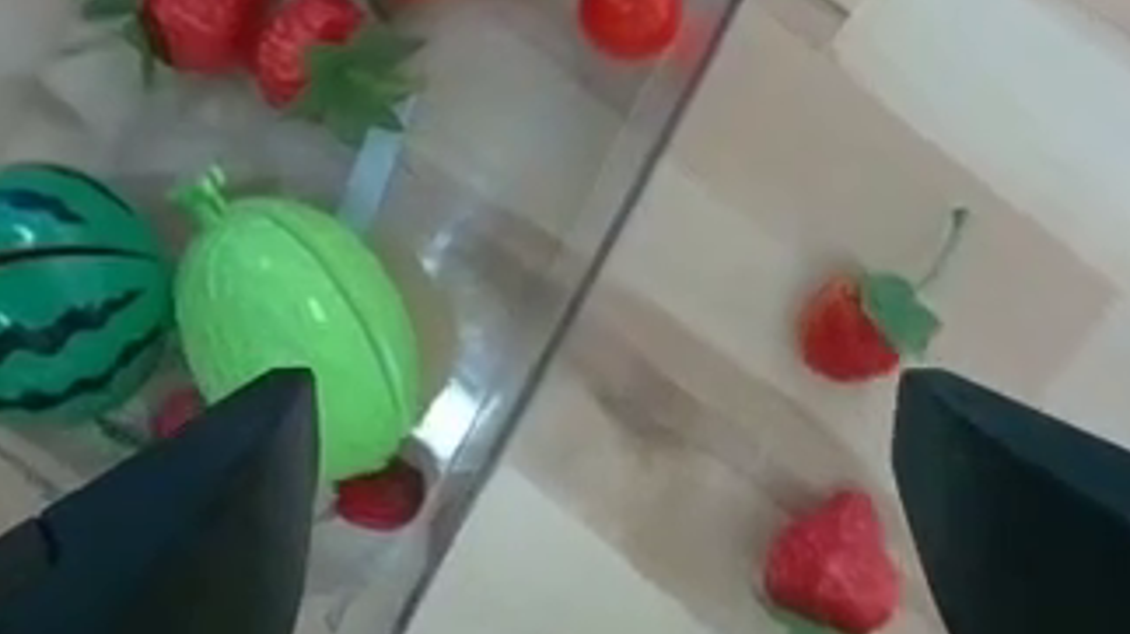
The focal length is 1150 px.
Suppose the leafy strawberry at x=337, y=75 gets carried past the small strawberry at x=827, y=576 to its far side. Would it go left or right across the image?
right
Which border of the image, left or right, is nearer to the watermelon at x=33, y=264?
left
If you had to point to where the leafy strawberry at x=337, y=75 isn't, would you point left or right of centre?
right
Horizontally in the camera view, the space between the watermelon and the small strawberry at x=827, y=576 lies on which side of the small strawberry at x=827, y=576, left or right?
left
